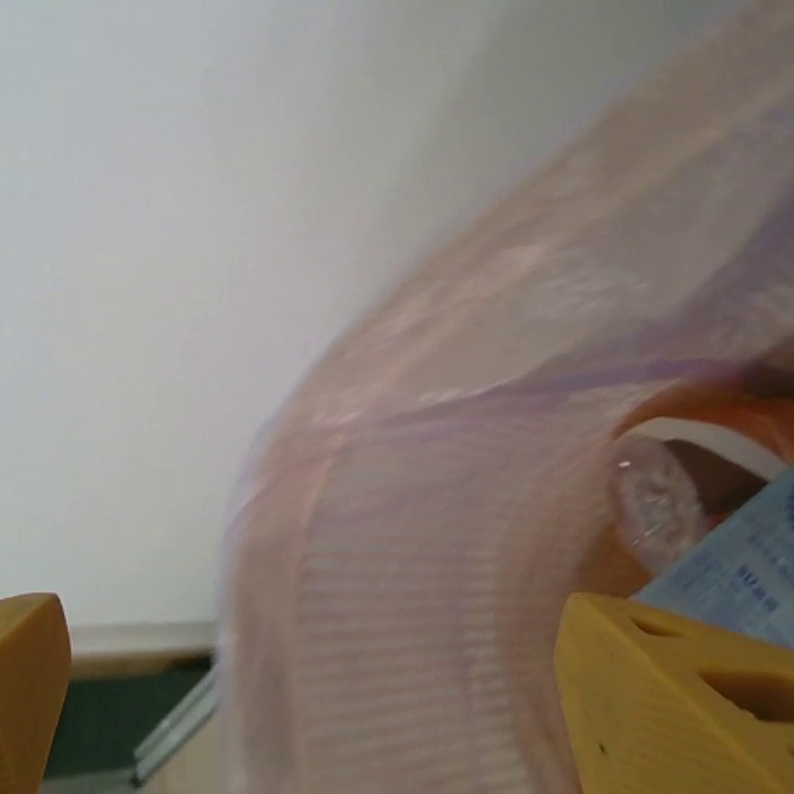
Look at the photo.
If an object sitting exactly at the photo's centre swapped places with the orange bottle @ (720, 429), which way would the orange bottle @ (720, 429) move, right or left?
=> Left.
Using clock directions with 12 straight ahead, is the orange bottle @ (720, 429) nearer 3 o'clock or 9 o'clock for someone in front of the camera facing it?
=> 9 o'clock.
